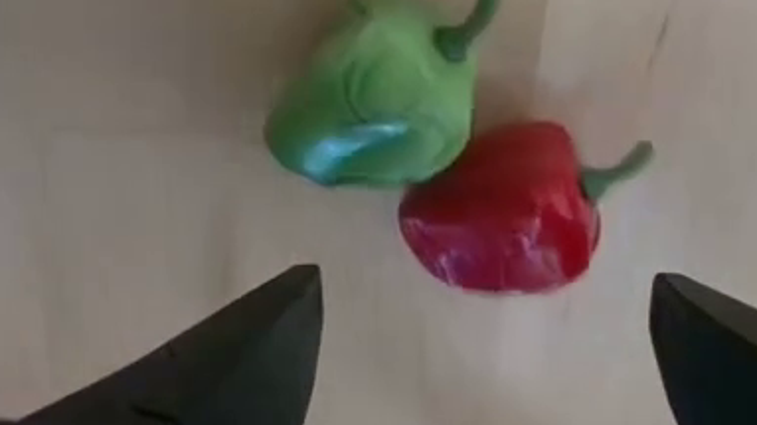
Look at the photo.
Q: Which side of the red pepper near (508, 210) would I tap, right or left as seen in the image, to move it farther from the green pepper near (374, 91)?
A: left
Q: If the robot grabbed the red pepper near (508, 210) when it meant to grab the green pepper near (374, 91), did it err to the left or right?
A: right
